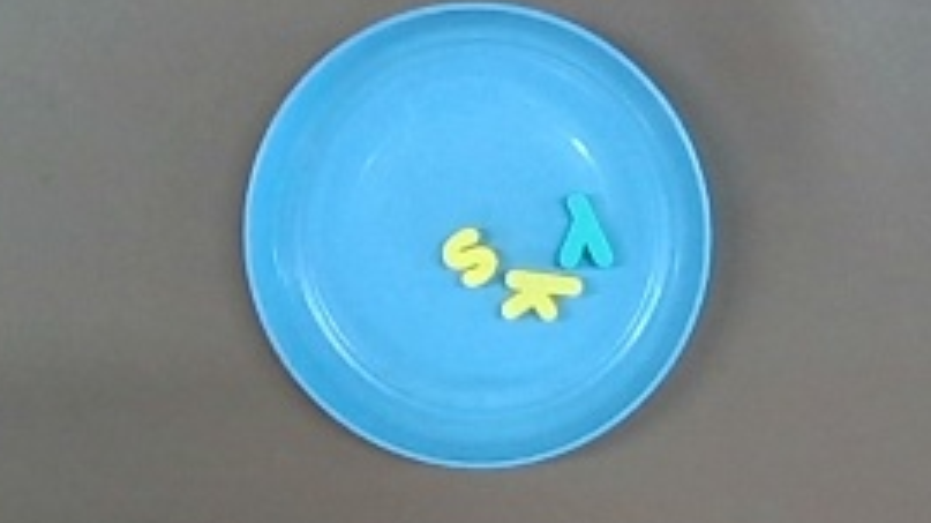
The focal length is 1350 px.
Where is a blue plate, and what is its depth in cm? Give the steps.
Location: (368, 351)
Edges: (243, 237), (711, 237)
Size in the image = 711 - 243 = 468 px
Physical size: about 19.8 cm
Distance = focal length * physical size / size in the image = 1350 * 19.8 / 468 = 57.1 cm
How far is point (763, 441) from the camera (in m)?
0.604
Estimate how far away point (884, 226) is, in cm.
59.0
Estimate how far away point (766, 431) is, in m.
0.604
